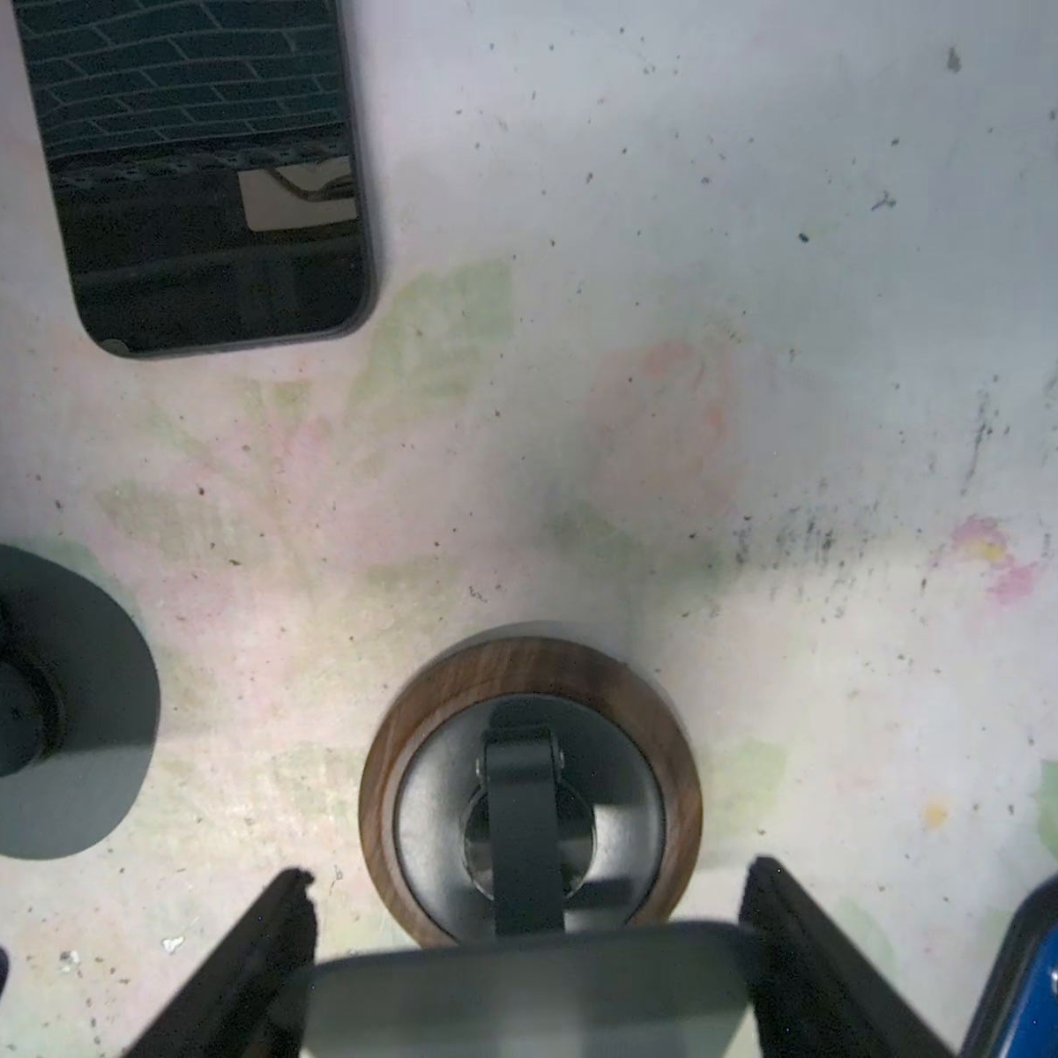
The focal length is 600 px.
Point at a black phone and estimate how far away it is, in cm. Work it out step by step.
Pixel: (197, 122)
Opposite edges: (51, 183), (356, 145)
Apparent size = √((356 − 51)² + (183 − 145)²) = 307 px
True size ≈ 7.2 cm
Depth = focal length × true size / apparent size = 600 × 7.2 / 307 = 14.1 cm
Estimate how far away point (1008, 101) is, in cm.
14.2
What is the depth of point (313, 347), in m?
0.150
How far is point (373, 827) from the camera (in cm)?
13.9
